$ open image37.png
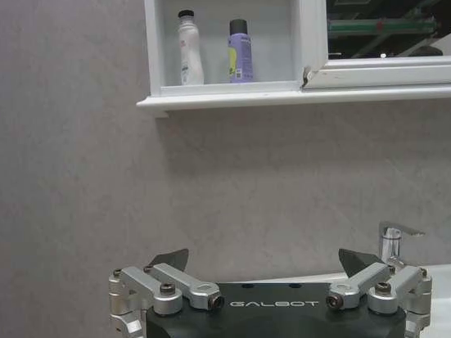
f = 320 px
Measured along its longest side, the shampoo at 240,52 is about 12.0 centimeters.
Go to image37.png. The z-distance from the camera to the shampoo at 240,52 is 59.7 centimeters.
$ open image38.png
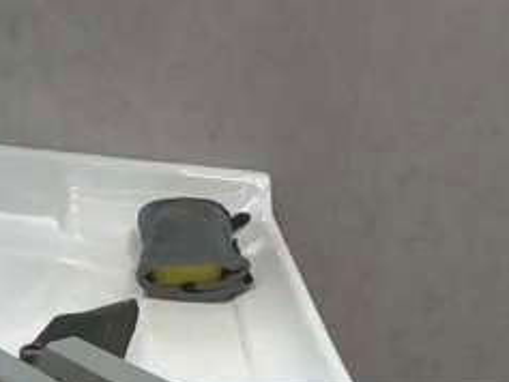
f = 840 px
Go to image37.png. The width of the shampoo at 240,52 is 4.2 centimeters.
